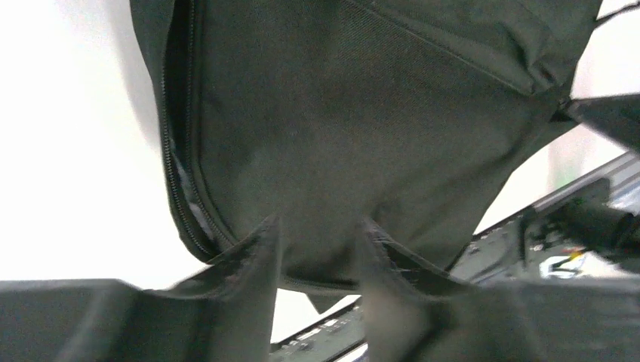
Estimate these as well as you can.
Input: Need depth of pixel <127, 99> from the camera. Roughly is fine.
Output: Around 8 inches.
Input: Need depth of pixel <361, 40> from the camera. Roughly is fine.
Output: Around 8 inches.
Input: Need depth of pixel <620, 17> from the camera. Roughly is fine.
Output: Around 17 inches.
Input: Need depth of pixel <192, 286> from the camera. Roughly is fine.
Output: Around 3 inches.
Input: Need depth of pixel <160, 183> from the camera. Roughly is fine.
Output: Around 9 inches.
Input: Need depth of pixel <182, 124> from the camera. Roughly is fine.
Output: Around 7 inches.
